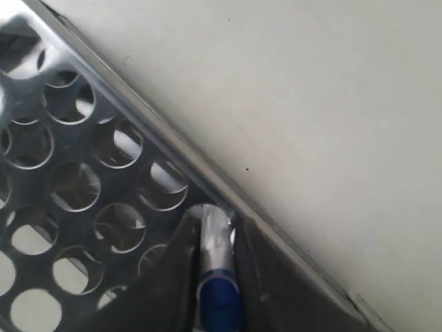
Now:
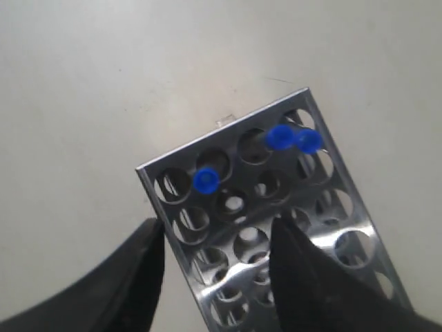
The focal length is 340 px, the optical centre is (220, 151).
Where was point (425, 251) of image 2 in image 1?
[281, 124]
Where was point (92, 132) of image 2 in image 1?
out of view
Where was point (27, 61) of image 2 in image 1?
out of view
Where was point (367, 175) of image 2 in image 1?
[187, 60]
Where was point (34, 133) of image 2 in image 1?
out of view
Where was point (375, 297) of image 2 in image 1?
on the gripper
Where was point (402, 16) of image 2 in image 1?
out of view
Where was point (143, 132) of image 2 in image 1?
out of view
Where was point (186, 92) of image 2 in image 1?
out of view
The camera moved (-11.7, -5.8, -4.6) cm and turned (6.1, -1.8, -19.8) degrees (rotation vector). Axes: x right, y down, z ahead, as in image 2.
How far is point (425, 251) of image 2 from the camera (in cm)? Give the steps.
In image 1: (281, 124)
Lens distortion: small
Corrected for the turn = (281, 124) rotated by (-6.1, 1.8, 19.8) degrees = (291, 184)
Disparity in x = 291 - 425 = -134 px
Pixels from centre = 291 - 220 = 71 px
Depth = (focal length * move right - pixels from centre * move ahead) / disparity = (340 * (-11.7) - 71 * (-4.6)) / (-134) = (-3978 - (-326.6)) / (-134) = -3651.4 / (-134) = 27.2 cm
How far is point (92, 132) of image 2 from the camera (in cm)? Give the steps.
In image 1: out of view, so can't triangulate
Depth by eye ~ 27.7 cm
